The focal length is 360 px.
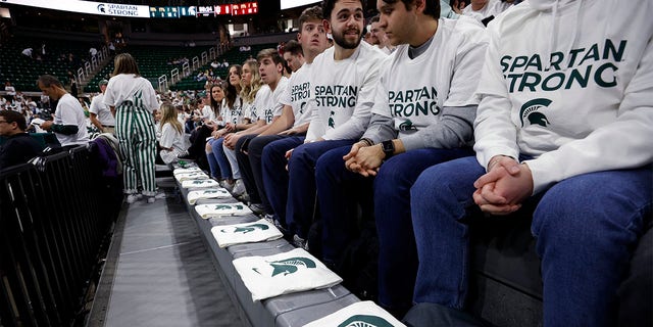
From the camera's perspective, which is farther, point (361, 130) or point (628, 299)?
point (361, 130)

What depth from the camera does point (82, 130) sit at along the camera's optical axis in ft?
13.1

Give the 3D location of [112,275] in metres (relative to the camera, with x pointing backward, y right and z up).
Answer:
(-2.19, -1.30, -0.68)

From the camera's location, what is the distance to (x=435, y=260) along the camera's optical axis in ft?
3.00

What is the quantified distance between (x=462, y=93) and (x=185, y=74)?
20.4m

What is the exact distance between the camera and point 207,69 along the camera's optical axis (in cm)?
1934

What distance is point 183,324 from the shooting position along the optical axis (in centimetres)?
160

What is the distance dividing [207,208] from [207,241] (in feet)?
0.86

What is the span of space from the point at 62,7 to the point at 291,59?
20500 millimetres

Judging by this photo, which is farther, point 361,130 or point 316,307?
point 361,130

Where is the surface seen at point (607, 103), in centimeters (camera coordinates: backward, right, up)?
(-82, 64, 14)

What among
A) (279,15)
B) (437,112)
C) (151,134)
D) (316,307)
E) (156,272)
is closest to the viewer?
(316,307)

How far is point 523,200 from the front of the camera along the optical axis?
816 millimetres

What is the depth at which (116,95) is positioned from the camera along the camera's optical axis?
3680 millimetres

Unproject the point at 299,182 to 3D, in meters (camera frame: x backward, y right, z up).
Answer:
(-1.60, -0.12, -0.08)

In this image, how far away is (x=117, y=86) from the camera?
3668 millimetres

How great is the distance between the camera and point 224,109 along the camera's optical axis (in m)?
4.95

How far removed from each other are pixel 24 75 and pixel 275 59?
1633 centimetres

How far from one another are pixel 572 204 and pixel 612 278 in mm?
133

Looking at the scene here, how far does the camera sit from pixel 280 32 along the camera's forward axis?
20922 mm

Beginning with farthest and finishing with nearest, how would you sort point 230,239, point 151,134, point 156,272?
point 151,134 → point 156,272 → point 230,239

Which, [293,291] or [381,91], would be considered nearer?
[293,291]

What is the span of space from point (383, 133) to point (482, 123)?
461 millimetres
